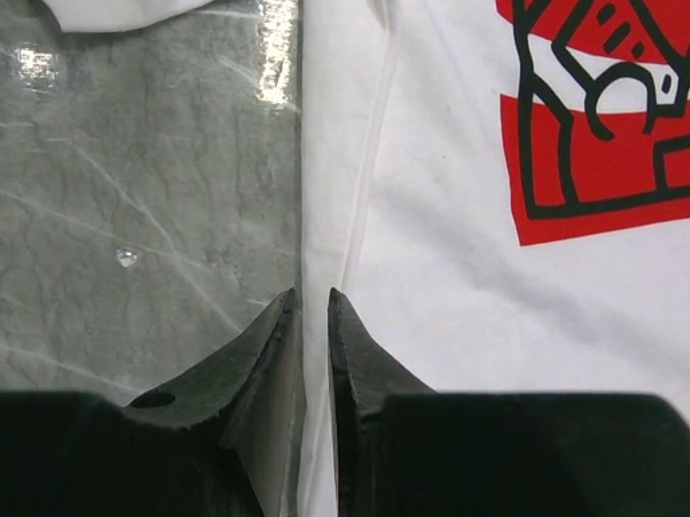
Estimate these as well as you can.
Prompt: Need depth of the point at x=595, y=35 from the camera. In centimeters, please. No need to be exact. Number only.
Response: 24

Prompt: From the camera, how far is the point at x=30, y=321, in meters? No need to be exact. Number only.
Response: 0.19

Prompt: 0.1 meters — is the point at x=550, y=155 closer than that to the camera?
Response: No

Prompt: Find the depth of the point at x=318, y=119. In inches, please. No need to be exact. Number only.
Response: 8

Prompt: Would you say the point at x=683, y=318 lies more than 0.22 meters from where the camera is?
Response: Yes

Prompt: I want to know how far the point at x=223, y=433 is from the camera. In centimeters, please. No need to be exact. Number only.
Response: 6

